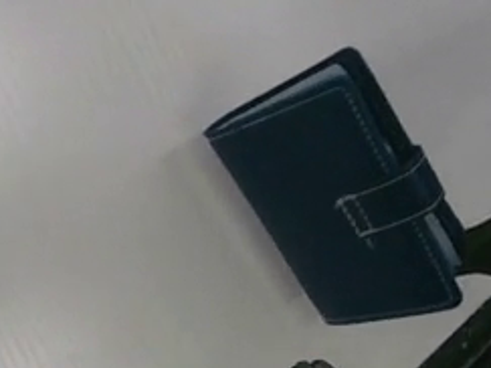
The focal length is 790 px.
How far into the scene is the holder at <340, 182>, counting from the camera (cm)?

30.7 cm

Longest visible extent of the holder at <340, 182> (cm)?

11.0 cm

